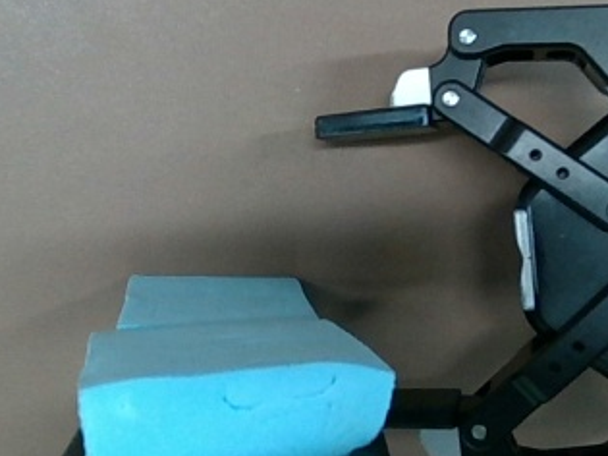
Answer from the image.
1. the camera and point x=423, y=267 less than 8in apart? Return a boolean.
false
2. Measure point x=344, y=95 to point x=118, y=180, straight line. (in inches) Roughly is fine.
3in
3. What's the range from the camera to point x=607, y=298 (inches)? Roughly is fine.
8in
